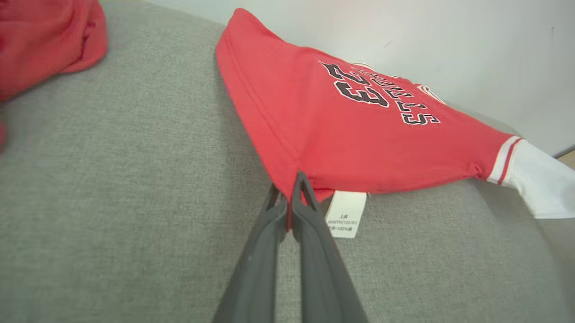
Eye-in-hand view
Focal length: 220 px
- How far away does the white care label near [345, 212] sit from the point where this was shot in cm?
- 13.1 cm
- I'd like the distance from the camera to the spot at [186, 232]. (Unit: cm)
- 11.4 cm
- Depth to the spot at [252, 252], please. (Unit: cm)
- 6.1 cm
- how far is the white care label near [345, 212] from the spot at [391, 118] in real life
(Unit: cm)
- 16.4 cm
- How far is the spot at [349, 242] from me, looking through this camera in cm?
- 14.4 cm
